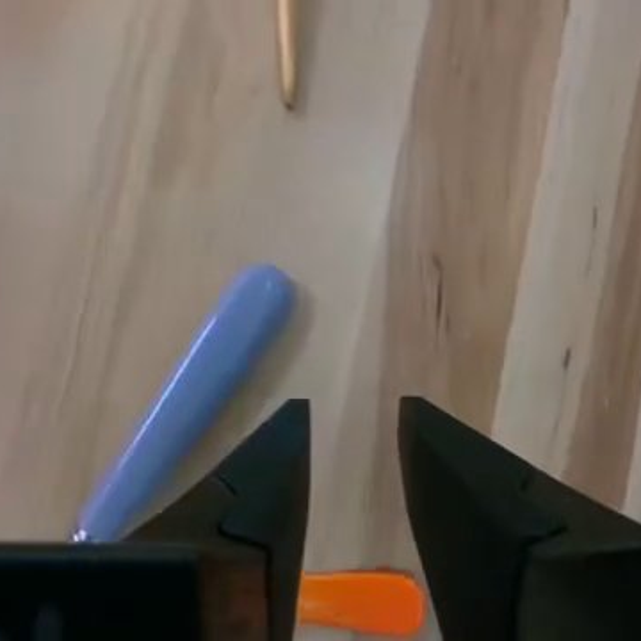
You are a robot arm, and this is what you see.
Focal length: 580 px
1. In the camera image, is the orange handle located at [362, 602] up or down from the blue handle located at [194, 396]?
down
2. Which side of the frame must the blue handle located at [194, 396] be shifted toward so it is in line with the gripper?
right
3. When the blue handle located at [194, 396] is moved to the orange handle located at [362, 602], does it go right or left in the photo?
right
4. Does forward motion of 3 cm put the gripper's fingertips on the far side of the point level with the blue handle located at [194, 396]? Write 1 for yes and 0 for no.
0
